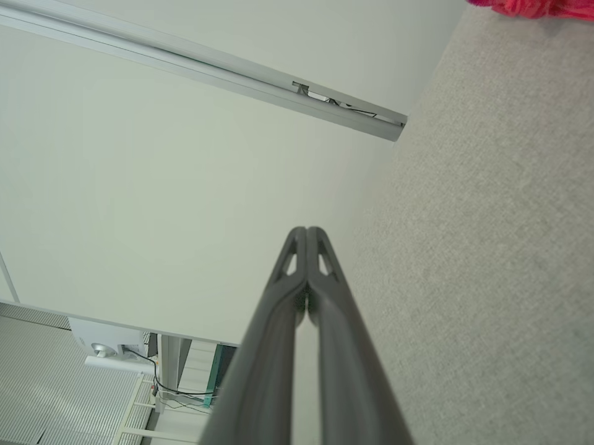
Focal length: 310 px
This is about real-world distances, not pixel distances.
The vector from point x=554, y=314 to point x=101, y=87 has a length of 0.79 meters.
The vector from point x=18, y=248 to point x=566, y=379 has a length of 1.26 meters.
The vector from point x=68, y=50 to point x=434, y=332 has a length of 0.78 meters.
